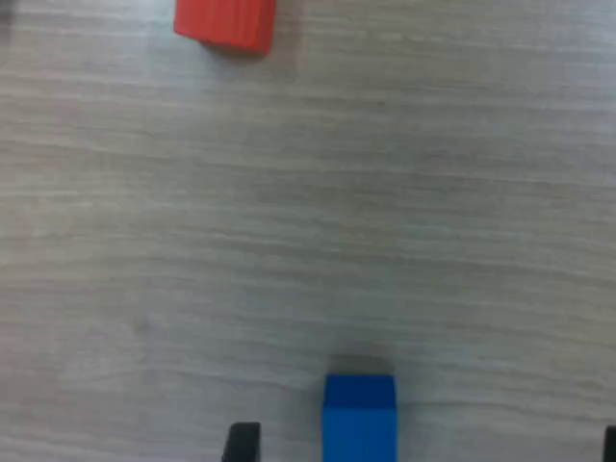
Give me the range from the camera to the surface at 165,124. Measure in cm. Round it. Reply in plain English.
Its depth is about 21 centimetres.
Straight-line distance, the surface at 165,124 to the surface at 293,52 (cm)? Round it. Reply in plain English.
I get 5 centimetres.
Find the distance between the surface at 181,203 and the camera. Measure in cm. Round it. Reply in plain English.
Approximately 21 centimetres.
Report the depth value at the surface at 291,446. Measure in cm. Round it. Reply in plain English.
Looks like 23 centimetres.
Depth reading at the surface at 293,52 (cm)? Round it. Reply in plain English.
It's about 20 centimetres away.
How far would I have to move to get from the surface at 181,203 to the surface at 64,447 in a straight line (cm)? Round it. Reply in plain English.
Roughly 11 centimetres in a straight line.
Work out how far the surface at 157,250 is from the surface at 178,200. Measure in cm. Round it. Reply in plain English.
2 centimetres
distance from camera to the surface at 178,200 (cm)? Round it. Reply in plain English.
21 centimetres, roughly.
